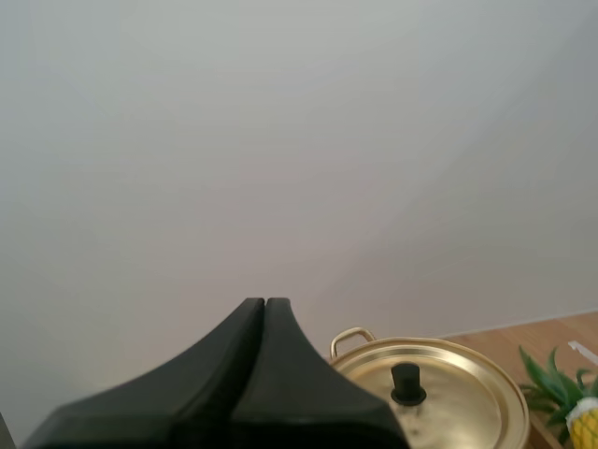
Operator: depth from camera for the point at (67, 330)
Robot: Around 500 mm.
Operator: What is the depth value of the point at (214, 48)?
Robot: The depth is 422 mm.
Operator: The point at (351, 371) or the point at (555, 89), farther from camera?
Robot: The point at (555, 89).
